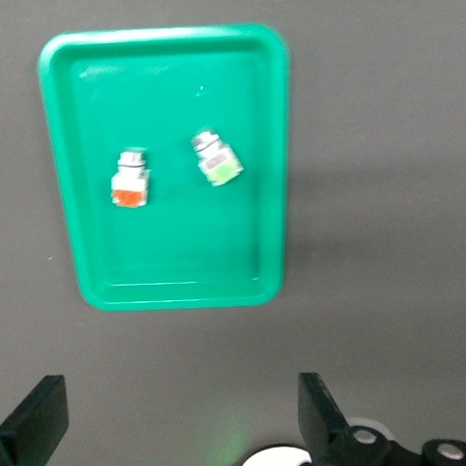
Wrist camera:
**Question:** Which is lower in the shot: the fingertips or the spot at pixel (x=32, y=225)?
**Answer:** The fingertips

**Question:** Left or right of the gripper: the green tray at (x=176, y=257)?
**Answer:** Left

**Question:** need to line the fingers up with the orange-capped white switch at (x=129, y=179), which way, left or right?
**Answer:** Left

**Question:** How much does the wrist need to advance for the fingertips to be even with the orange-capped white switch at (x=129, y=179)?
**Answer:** Approx. 12.3in

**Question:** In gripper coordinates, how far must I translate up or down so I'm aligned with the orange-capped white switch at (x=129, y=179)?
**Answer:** 4.6in up

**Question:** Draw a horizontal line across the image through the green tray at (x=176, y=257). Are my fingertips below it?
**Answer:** Yes

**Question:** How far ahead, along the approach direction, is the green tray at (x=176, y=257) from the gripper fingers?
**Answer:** Approx. 14.6in

